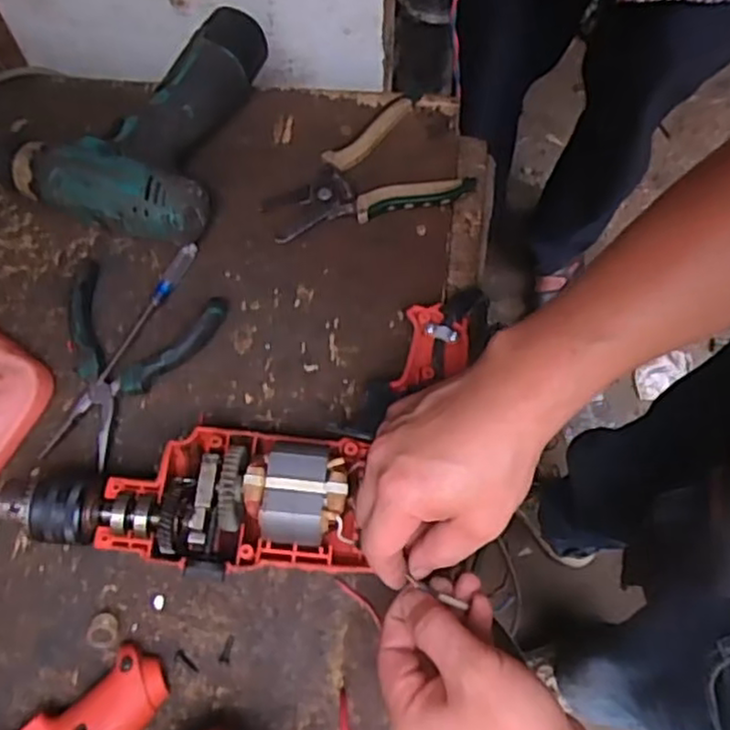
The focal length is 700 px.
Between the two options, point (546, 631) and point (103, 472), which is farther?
point (546, 631)

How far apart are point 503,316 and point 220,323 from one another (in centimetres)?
95.9

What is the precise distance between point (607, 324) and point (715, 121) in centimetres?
147.2

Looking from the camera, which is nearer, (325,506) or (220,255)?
(325,506)

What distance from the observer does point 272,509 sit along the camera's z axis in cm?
40.7

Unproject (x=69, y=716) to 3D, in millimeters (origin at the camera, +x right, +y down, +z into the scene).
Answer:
(-173, 206, 408)

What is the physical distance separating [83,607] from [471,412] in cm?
28.3

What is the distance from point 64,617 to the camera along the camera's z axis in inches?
17.33

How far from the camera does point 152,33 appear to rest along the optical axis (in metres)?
0.64

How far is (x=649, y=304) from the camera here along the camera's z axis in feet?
1.09

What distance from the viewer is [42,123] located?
1.923 feet

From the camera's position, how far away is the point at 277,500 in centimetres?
40.8

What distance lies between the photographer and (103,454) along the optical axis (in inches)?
18.69

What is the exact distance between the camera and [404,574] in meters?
0.39

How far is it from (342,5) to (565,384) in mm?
406

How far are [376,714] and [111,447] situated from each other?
246 millimetres

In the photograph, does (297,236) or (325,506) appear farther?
(297,236)

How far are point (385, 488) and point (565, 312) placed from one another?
0.412ft

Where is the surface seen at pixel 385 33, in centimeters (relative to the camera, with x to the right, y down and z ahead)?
(1.8, -28.6, 60.1)

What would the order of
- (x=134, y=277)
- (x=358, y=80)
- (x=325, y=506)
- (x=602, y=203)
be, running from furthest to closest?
(x=602, y=203) → (x=358, y=80) → (x=134, y=277) → (x=325, y=506)

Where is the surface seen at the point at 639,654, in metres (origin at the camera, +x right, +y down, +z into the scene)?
(0.212, 0.223, 0.537)

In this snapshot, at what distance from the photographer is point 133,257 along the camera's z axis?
53.5 centimetres

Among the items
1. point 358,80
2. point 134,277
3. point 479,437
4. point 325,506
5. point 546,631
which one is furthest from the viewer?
point 546,631
